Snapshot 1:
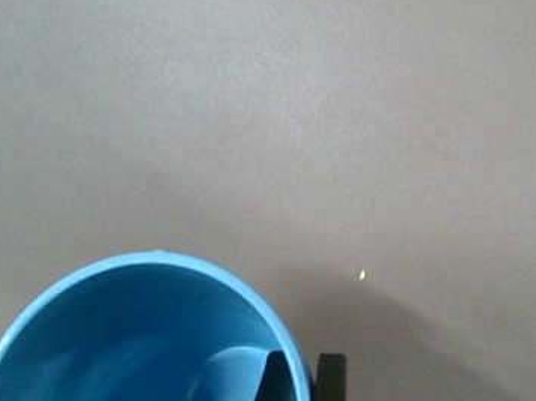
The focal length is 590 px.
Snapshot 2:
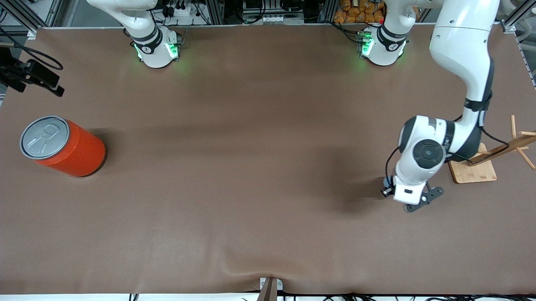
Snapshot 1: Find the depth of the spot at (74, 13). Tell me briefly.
I'd say 10.3 inches.
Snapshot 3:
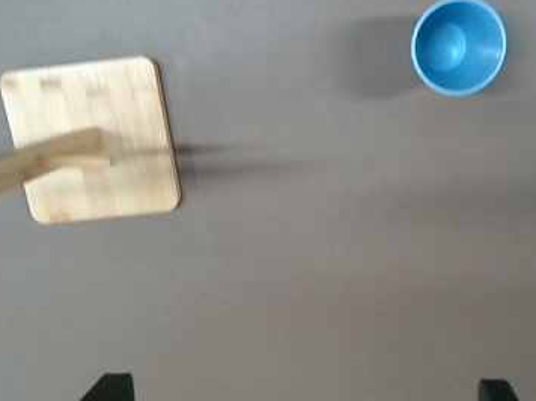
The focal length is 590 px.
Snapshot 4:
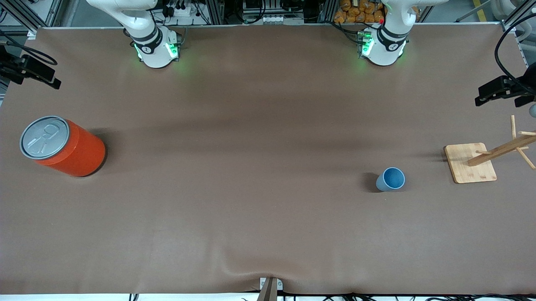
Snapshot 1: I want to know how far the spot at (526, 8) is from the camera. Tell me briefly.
I'd estimate 8.3 inches.
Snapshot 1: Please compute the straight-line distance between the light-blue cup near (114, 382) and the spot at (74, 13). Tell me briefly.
It's about 6.4 inches.
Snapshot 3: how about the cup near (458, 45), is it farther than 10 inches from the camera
yes
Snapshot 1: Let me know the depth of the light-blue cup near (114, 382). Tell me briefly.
About 7.1 inches from the camera.
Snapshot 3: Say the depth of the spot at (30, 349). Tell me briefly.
About 28.1 inches from the camera.
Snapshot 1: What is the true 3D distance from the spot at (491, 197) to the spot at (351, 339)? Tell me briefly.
I get 3.1 inches.
